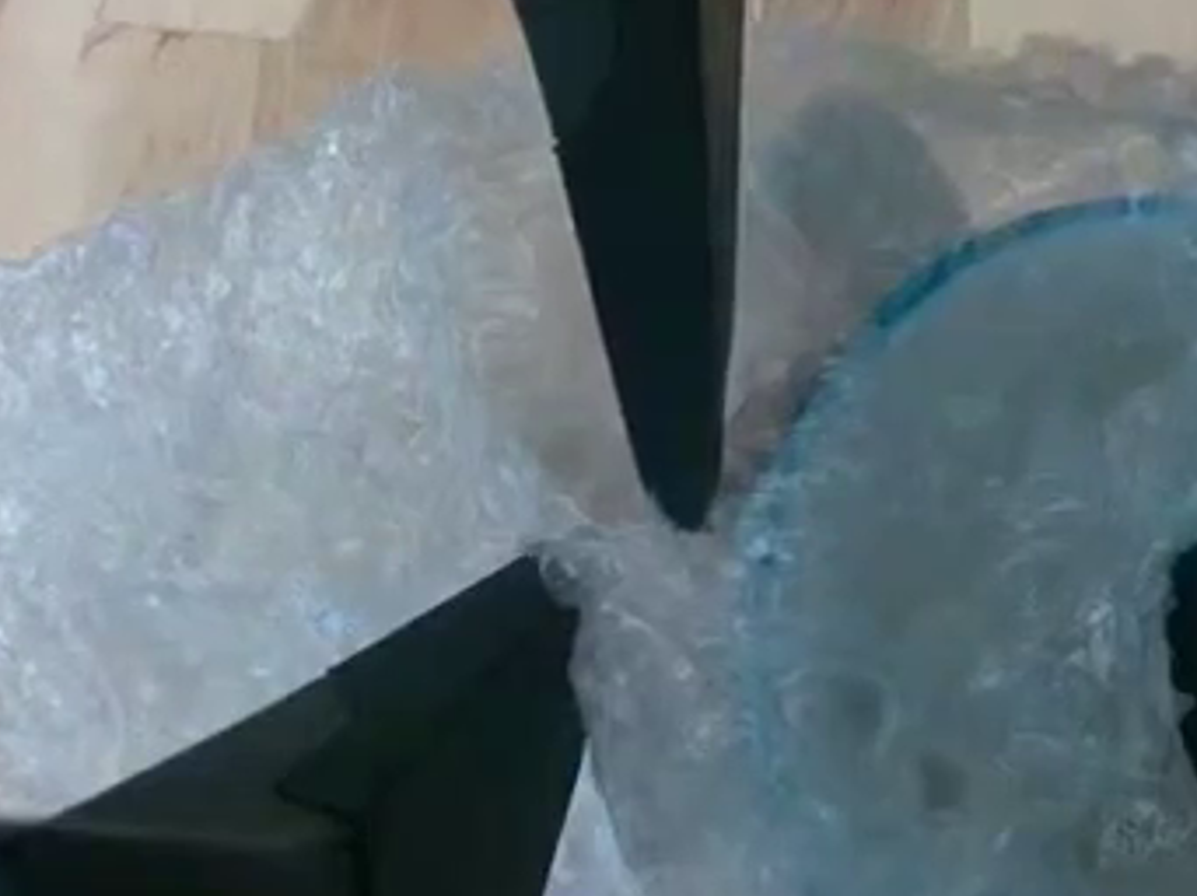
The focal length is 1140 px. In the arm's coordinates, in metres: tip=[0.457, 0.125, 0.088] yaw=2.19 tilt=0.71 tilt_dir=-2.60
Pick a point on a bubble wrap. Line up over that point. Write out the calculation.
Bubble wrap: at (260, 404)
Spot straight below the gripper: (876, 568)
Gap right in the picture ≈ -0.091 m
Gap up in the picture ≈ 0.041 m
Picture right, in the arm's axes = (cos(yaw), sin(yaw)) = (cos(2.19), sin(2.19)) = (-0.580, 0.814)
Picture up, in the arm's axes = (-sin(yaw), cos(yaw)) = (-0.814, -0.580)
Move = gap right × picture right + gap up × picture up = -0.091 × (-0.580, 0.814) + 0.041 × (-0.814, -0.580) = (0.019, -0.098) m
Target = tip + move = (0.457, 0.125) + (0.019, -0.098) = (0.476, 0.027) m
Length of the move = √(0.019² + (-0.098)²) = 0.100 m
Already lined up (within 0.02 m)? 0.100 ≥ 0.02, so no
